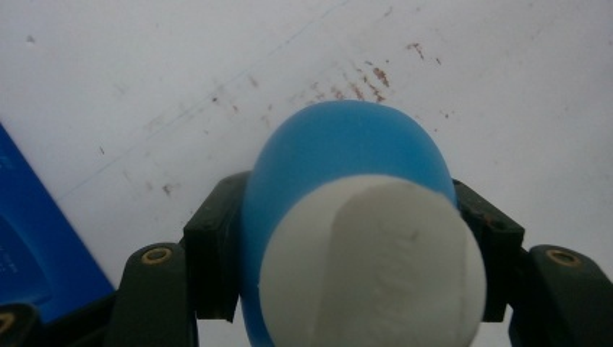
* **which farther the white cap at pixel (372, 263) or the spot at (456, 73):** The spot at (456, 73)
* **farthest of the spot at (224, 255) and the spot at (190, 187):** The spot at (190, 187)
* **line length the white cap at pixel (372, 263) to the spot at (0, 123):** 12.1 in
